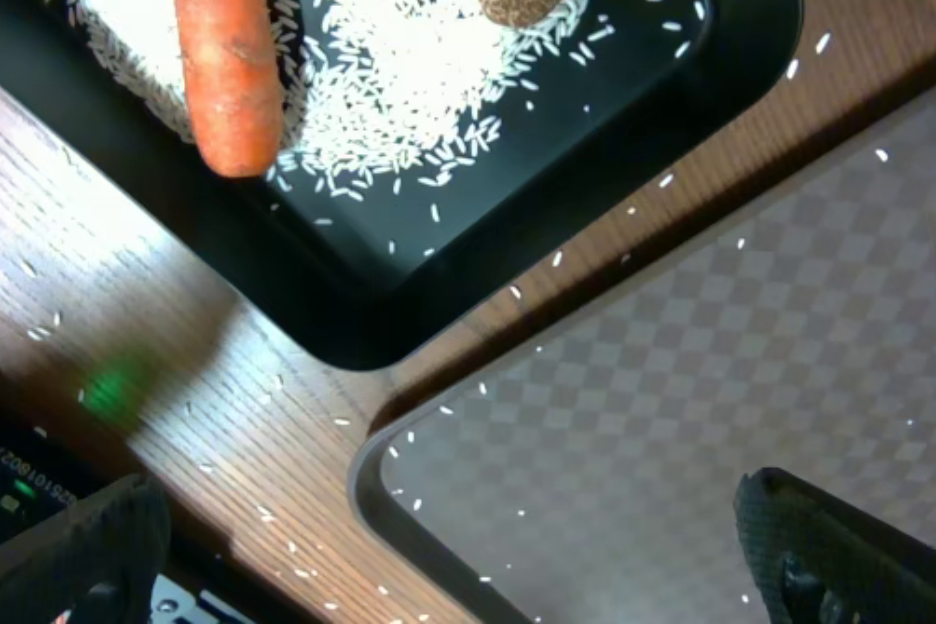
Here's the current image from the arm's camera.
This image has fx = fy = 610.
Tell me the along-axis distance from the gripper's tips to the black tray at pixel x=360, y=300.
In the gripper's forward direction, the gap from the tips to the black tray at pixel x=360, y=300 measures 14.5 cm.
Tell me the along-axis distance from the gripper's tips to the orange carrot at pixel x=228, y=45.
In the gripper's forward direction, the gap from the tips to the orange carrot at pixel x=228, y=45 measures 11.8 cm.
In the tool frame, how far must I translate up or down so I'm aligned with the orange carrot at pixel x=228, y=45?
The TCP, moving up or down in the gripper's frame to center on the orange carrot at pixel x=228, y=45, needs to go 5.9 cm up.
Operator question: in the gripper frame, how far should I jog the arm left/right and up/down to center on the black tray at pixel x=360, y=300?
The sideways and vertical offset from the gripper's axis to the black tray at pixel x=360, y=300 is 3.7 cm to the left and 3.8 cm down.
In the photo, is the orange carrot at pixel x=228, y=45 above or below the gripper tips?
The orange carrot at pixel x=228, y=45 appears above the gripper tips in the photo.
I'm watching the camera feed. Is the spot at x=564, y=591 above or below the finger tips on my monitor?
In the frame, the spot at x=564, y=591 is below the finger tips.
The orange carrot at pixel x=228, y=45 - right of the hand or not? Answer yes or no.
No.
